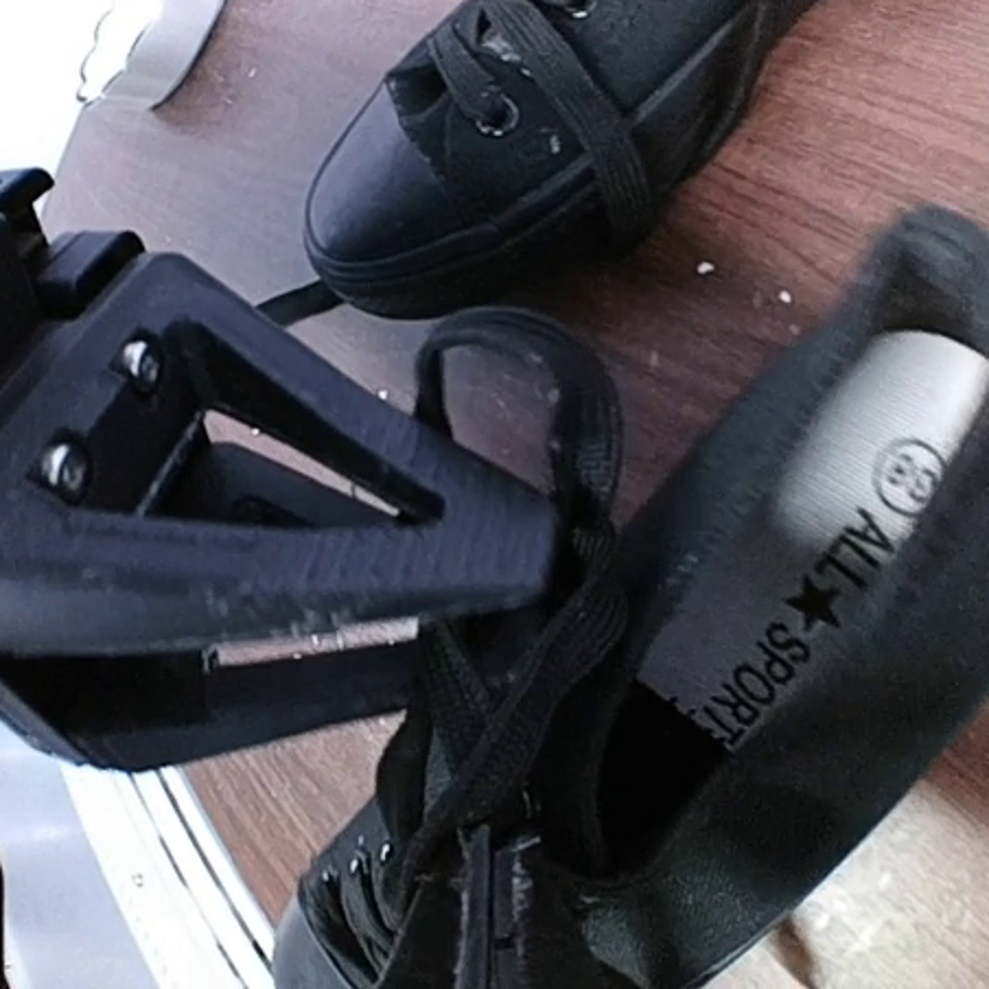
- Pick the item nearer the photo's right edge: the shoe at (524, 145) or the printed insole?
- The printed insole
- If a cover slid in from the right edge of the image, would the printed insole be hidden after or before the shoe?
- Before
